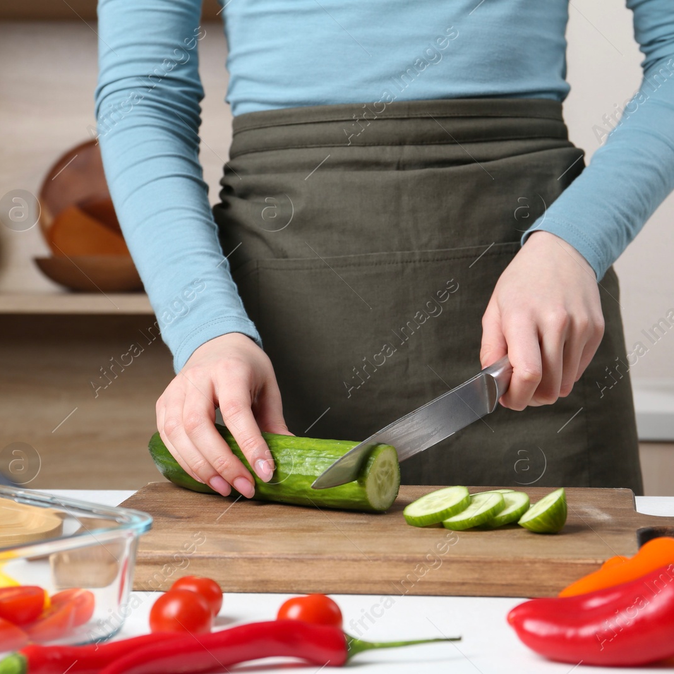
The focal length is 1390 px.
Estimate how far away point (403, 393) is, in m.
1.220
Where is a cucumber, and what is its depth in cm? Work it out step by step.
Location: (302, 472)
Opposite edges: (151, 456), (398, 482)
Size in the image = √((398 − 151)² + (482 − 456)²) = 248 px
Actual size ≈ 19.2 cm
Distance from the camera = focal length × actual size ÷ size in the image = 1390 × 19.2 ÷ 248 = 107.6 cm
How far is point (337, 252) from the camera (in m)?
1.224
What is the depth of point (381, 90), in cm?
122.0
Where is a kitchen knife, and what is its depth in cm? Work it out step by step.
Location: (426, 422)
Opposite edges: (312, 487), (509, 376)
Size in the image = √((509 − 312)² + (487 − 376)²) = 226 px
Actual size ≈ 17.1 cm
Distance from the camera = focal length × actual size ÷ size in the image = 1390 × 17.1 ÷ 226 = 105.2 cm
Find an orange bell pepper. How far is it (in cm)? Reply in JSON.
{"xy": [641, 566], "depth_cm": 85.6}
